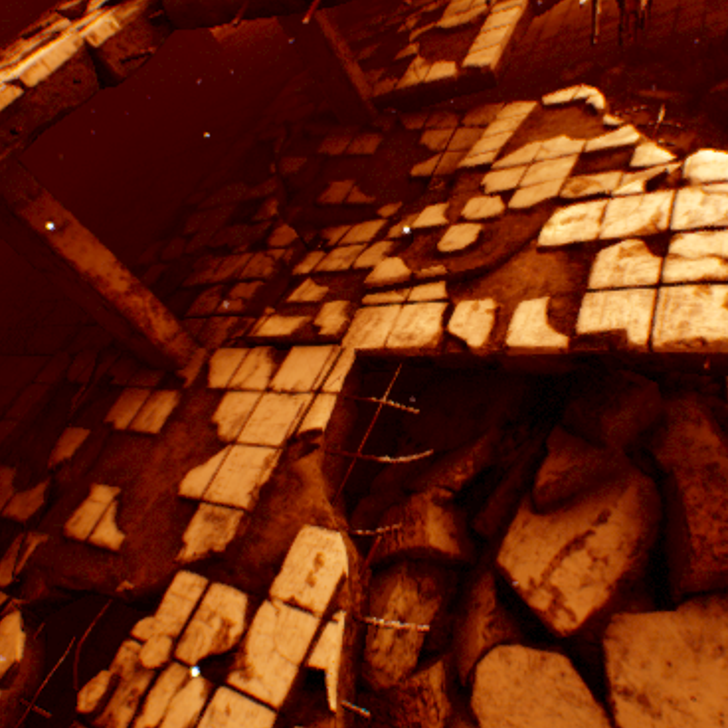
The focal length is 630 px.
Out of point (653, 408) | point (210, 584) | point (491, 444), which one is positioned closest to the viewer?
point (210, 584)

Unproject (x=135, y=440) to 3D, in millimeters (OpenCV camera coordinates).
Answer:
(-2287, 750, 6672)

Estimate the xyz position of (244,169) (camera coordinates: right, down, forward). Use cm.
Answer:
(-195, -326, 1050)

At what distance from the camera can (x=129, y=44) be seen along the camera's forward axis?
4245 mm

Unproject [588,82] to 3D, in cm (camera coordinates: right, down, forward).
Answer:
(410, -514, 1095)

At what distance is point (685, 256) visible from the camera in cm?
445

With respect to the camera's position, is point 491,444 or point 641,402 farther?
point 491,444

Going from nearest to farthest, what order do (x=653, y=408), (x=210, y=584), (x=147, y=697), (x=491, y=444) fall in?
(x=147, y=697) → (x=210, y=584) → (x=653, y=408) → (x=491, y=444)

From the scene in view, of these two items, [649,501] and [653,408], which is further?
[653,408]

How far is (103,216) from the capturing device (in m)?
12.1

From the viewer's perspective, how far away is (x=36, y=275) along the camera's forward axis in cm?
1171

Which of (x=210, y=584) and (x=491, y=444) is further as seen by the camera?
(x=491, y=444)

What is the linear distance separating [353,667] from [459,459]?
2881mm

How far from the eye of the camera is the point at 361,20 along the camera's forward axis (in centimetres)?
1303

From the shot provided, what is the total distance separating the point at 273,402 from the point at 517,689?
3157mm

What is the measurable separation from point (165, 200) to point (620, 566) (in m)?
9.13

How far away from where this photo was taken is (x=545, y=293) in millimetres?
5068

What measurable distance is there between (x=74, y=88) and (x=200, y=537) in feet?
10.9

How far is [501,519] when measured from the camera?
6240 millimetres

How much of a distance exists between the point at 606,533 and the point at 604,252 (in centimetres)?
242

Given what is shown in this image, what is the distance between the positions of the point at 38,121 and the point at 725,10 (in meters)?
13.2

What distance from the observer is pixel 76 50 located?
13.2 ft

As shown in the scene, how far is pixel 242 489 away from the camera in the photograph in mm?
5268
